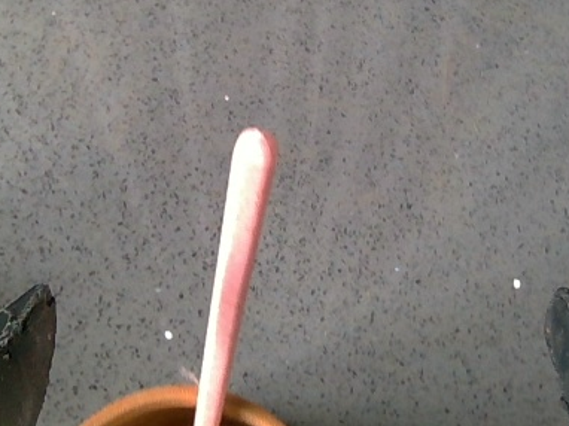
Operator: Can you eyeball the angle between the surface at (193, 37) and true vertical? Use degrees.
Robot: 90 deg.
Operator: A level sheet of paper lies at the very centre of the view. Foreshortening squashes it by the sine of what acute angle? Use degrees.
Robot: 69 deg.
